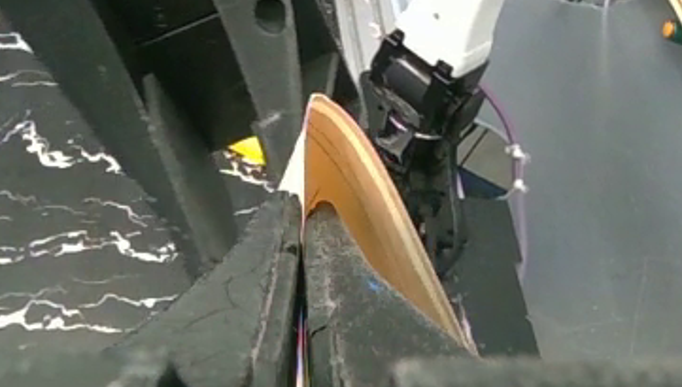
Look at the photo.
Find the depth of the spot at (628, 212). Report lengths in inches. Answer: Somewhere near 29.9 in.
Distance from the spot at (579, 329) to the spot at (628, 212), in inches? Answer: About 5.6 in, straight-line.
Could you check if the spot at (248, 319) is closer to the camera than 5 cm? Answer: nope
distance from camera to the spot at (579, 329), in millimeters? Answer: Roughly 680 mm.
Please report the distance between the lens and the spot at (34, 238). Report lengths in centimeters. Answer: Close to 65.2 cm.
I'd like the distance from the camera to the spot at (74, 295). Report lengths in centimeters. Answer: Close to 62.8 cm.
